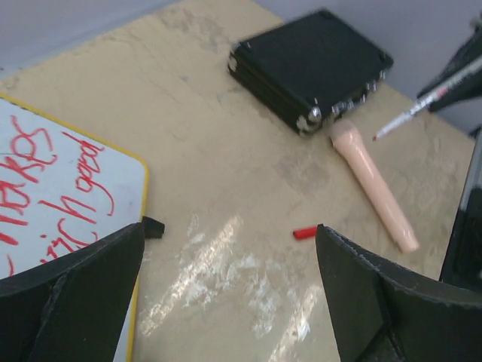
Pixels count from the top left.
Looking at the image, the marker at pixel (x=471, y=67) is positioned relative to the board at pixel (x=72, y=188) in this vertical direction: up.
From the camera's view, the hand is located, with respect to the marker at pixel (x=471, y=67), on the left.
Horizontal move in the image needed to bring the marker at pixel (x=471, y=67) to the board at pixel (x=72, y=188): left.
